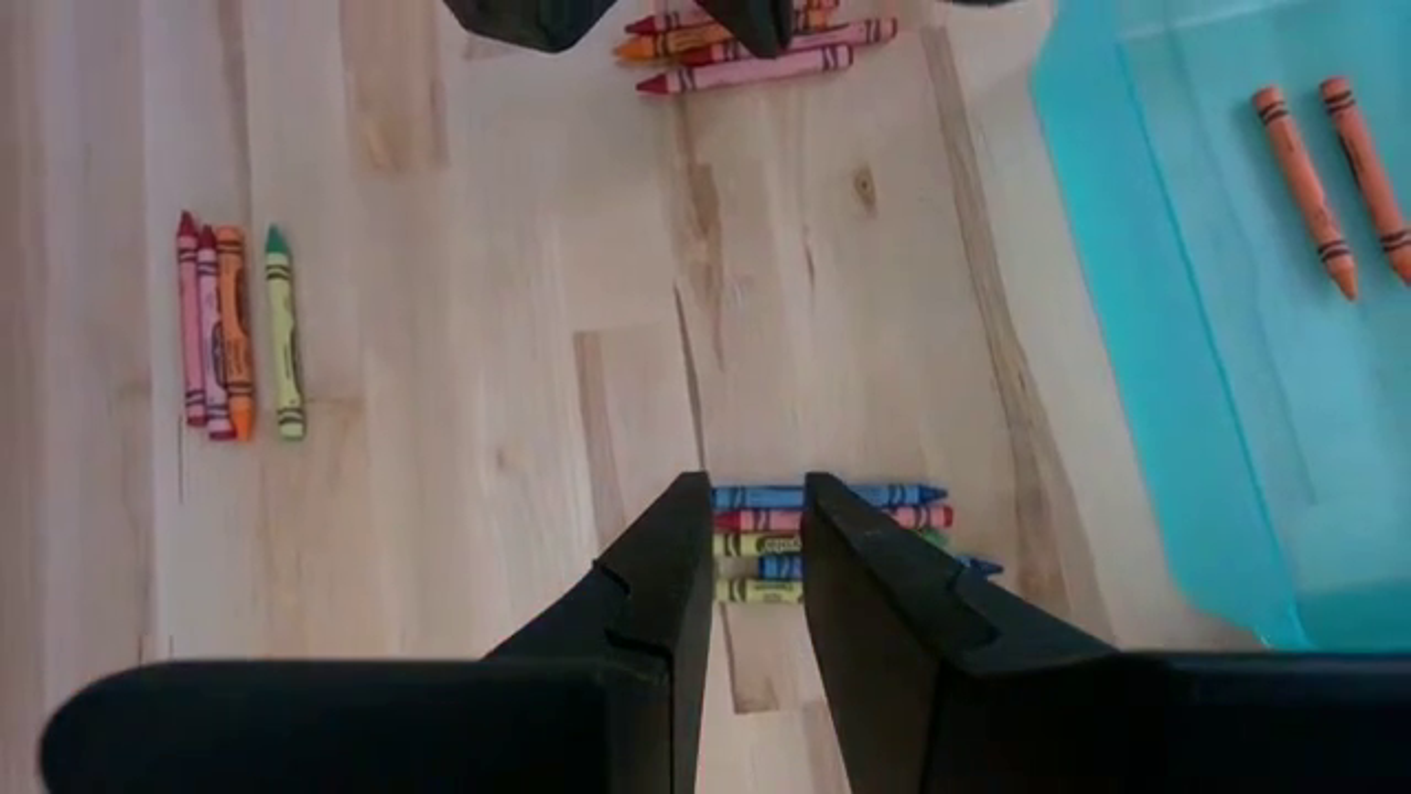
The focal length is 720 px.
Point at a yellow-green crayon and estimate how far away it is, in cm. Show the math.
Pixel: (276, 250)
Endpoints: (276, 227), (292, 439)
Size in pixels = sqrt((292 - 276)^2 + (439 - 227)^2) = 213 px
Real size: about 9.0 cm
Distance from the camera = focal length * real size / size in pixels = 720 * 9.0 / 213 = 30.4 cm
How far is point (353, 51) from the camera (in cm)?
31.3
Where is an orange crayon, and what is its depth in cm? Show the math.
Pixel: (1286, 142)
Endpoints: (1263, 88), (1354, 299)
Size in pixels = sqrt((1354 - 1263)^2 + (299 - 88)^2) = 230 px
Real size: about 9.1 cm
Distance from the camera = focal length * real size / size in pixels = 720 * 9.1 / 230 = 28.5 cm
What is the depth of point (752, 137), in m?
0.30
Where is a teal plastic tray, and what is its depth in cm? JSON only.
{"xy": [1262, 367], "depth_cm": 28.0}
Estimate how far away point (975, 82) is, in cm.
30.1
